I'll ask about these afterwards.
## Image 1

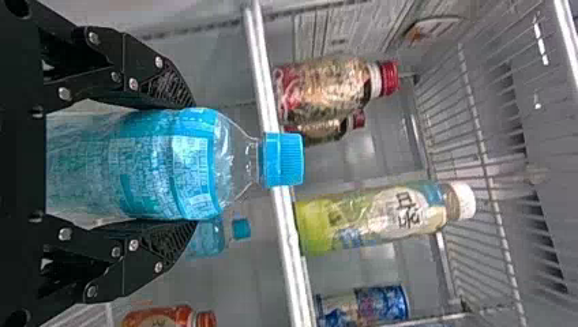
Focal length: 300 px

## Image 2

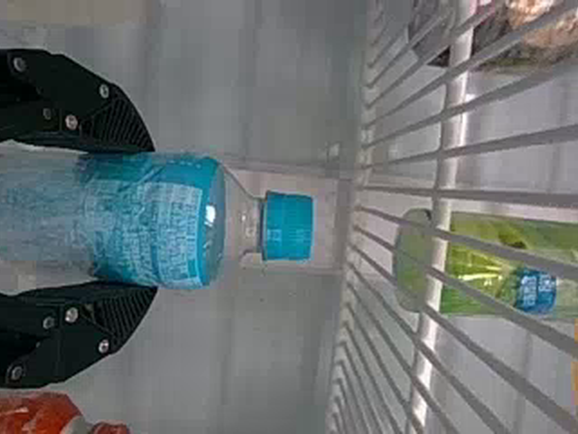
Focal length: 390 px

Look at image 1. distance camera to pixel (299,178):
17.6 centimeters
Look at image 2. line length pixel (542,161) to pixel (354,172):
18.8 centimeters
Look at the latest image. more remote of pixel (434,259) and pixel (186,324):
Pixel (186,324)
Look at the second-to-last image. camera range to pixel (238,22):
32.2 centimeters
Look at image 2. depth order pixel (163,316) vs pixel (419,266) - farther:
Pixel (163,316)
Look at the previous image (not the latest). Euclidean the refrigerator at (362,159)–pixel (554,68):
35.8 centimeters
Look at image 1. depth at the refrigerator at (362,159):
61.7 centimeters
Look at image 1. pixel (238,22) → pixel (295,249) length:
24.6 centimeters
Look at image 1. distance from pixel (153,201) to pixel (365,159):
51.5 centimeters
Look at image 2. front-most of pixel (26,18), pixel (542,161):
Pixel (26,18)
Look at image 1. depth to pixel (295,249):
24.7 centimeters
